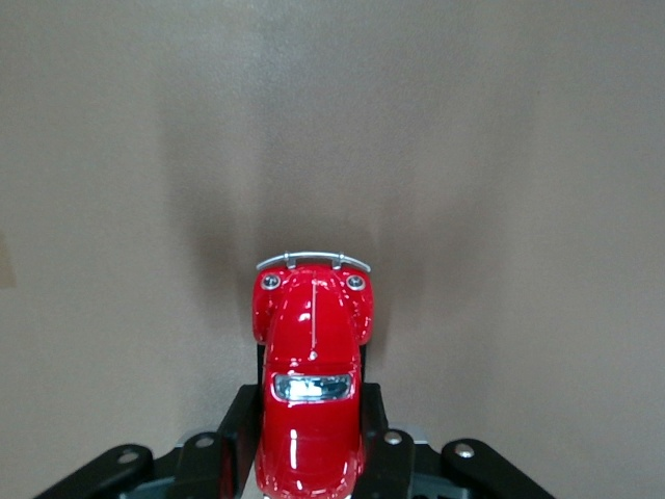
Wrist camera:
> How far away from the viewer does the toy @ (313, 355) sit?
Its depth is about 134 mm.
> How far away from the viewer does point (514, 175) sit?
Its depth is about 156 mm.
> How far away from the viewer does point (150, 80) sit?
Its depth is about 141 mm.
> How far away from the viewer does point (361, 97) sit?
Its depth is about 146 mm.
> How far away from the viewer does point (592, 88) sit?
Its depth is about 151 mm.
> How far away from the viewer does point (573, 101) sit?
Its depth is about 151 mm.
